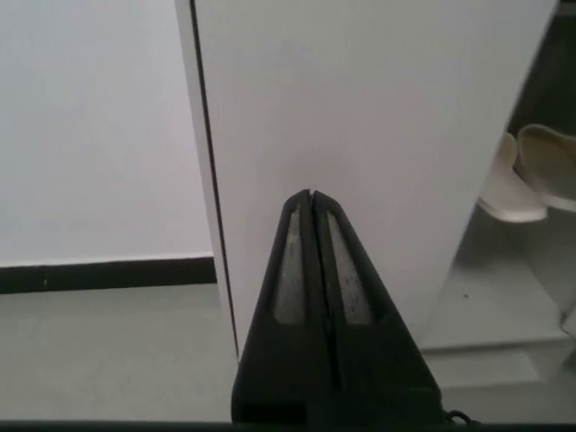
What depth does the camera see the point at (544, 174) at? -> 449mm
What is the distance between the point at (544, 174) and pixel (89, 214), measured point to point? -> 640mm
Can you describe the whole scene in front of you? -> You are facing the side of a plain, pale cabinet or panel in a dimly lit indoor space. To the left is a white wall with a dark baseboard above a light floor. To the right is an open compartment with some pale, curved items that look like footwear.
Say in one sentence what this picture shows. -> Your dark gripper points toward a pale upright panel, with a white wall on the left and an open shelf holding whitish, shoe-like items on the right.
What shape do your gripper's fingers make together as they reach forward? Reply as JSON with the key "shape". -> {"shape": "tapered wedge"}
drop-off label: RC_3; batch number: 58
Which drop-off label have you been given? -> The drop-off label is RC_3.
